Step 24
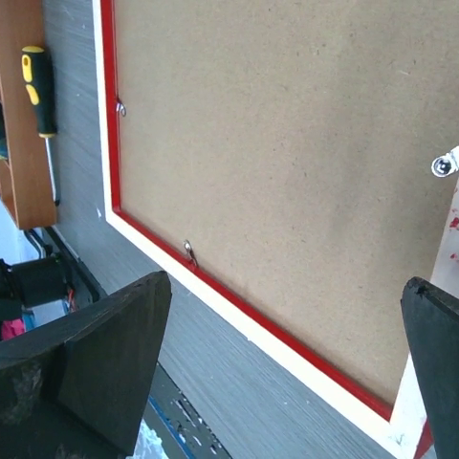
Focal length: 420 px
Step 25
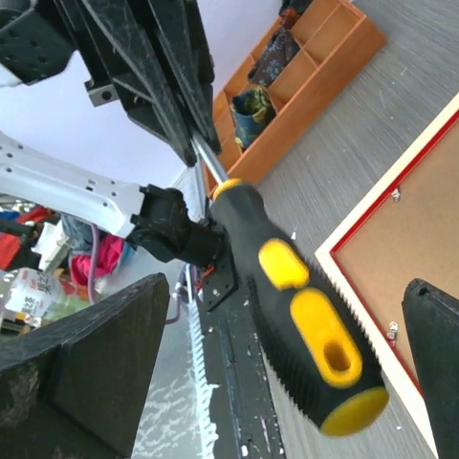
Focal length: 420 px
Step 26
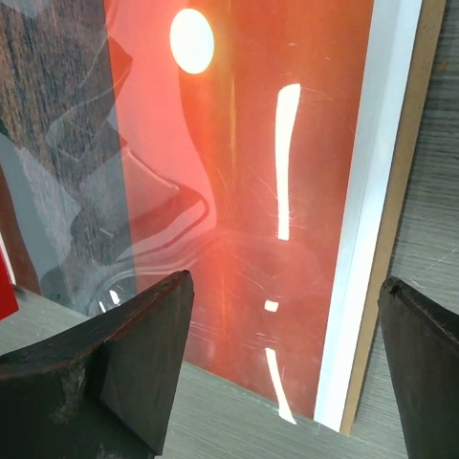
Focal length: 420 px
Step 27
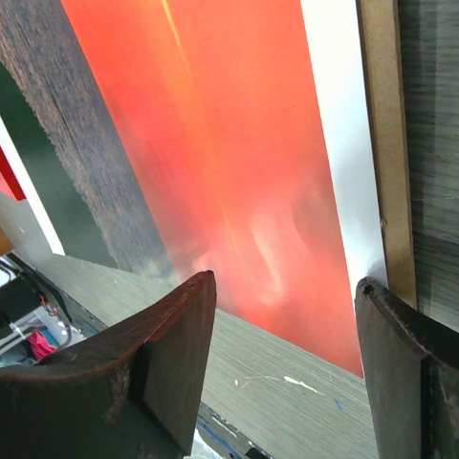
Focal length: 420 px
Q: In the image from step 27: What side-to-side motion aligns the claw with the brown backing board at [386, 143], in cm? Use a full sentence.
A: To line the gripper up with the brown backing board at [386, 143], it needs to move 2.8 centimetres right.
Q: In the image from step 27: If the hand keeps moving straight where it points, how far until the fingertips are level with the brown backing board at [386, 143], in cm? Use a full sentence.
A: The axial distance from the jaws to the brown backing board at [386, 143] is 0.8 centimetres.
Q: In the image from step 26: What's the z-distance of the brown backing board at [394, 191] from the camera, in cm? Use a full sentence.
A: Relative to the camera, the brown backing board at [394, 191] sits at a depth of 17.4 centimetres.
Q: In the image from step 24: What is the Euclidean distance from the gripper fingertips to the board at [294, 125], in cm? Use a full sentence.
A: The straight-line distance between the gripper tips and the board at [294, 125] is 9.1 centimetres.
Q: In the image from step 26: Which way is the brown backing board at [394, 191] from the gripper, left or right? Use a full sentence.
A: Relative to the end effector, the brown backing board at [394, 191] falls on the right.
